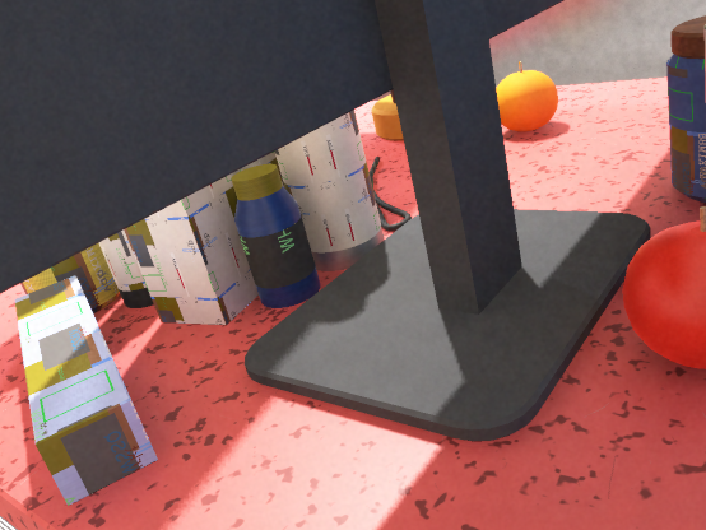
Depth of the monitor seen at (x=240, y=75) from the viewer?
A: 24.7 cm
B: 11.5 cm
A

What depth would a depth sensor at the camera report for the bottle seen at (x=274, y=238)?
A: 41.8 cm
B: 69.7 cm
A

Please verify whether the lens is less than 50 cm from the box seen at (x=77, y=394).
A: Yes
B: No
A

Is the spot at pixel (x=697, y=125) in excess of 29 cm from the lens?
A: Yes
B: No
A

